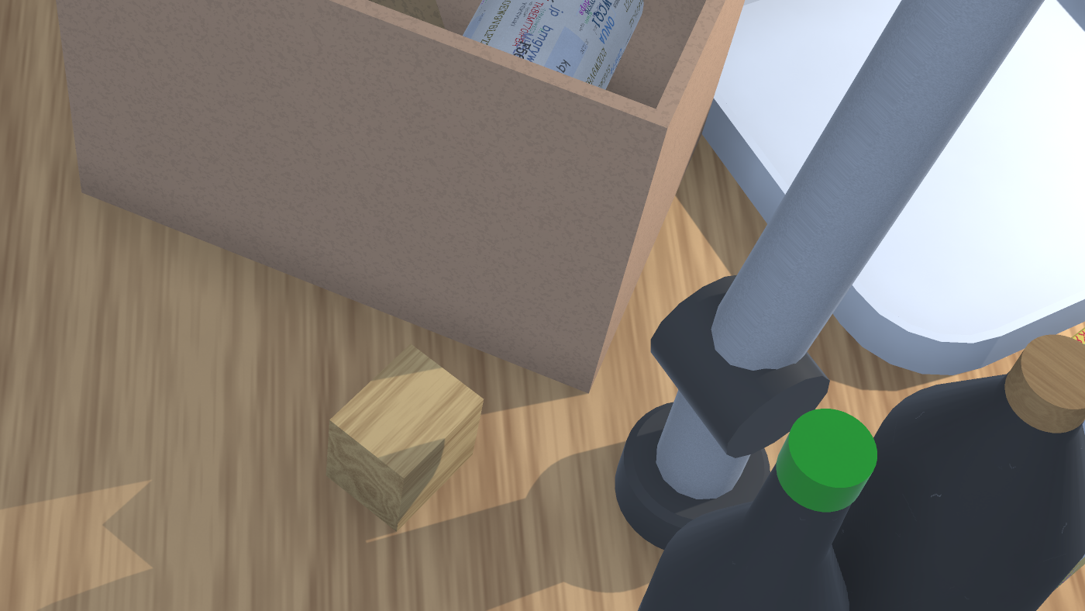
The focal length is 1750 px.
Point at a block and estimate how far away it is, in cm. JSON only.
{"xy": [403, 436], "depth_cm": 84.1}
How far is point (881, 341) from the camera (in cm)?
96.4
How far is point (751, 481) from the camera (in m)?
0.877
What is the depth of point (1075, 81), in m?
1.111
